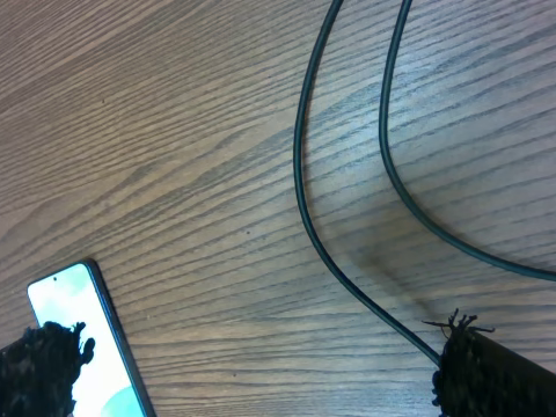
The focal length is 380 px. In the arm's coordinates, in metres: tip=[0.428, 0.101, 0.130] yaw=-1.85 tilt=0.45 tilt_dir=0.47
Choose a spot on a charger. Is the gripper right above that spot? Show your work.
Charger: pixel (299, 144)
Spot straight below the gripper: (338, 242)
Offset right in the image ≈ -0.024 m
Offset up in the image ≈ 0.059 m
Image right, in the arm's axes = (cos(yaw), sin(yaw)) = (cos(-1.85), sin(-1.85)) = (-0.276, -0.961)
Image up, in the arm's axes = (-sin(yaw), cos(yaw)) = (0.961, -0.276)
Move = offset right * image right + offset up * image up = -0.024 * (-0.276, -0.961) + 0.059 * (0.961, -0.276) = (0.063, 0.007) m
Target = tip + move = (0.428, 0.101) + (0.063, 0.007) = (0.491, 0.108) m
Length of the move = sqrt(0.063^2 + 0.007^2) = 0.063 m
Lined up (within 0.02 m)? 0.063 >= 0.02, so no
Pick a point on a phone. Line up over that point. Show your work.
Phone: pixel (105, 359)
Spot straight below the gripper: (338, 242)
Offset right in the image ≈ -0.171 m
Offset up in the image ≈ -0.102 m
Image right, in the arm's axes = (cos(yaw), sin(yaw)) = (cos(-1.85), sin(-1.85)) = (-0.276, -0.961)
Image up, in the arm's axes = (-sin(yaw), cos(yaw)) = (0.961, -0.276)
Move = offset right * image right + offset up * image up = -0.171 * (-0.276, -0.961) + (-0.102) * (0.961, -0.276) = (-0.051, 0.192) m
Target = tip + move = (0.428, 0.101) + (-0.051, 0.192) = (0.377, 0.293) m
Length of the move = sqrt((-0.051)^2 + 0.192^2) = 0.199 m
Lined up before the move (within 0.02 m)? 0.199 >= 0.02, so no
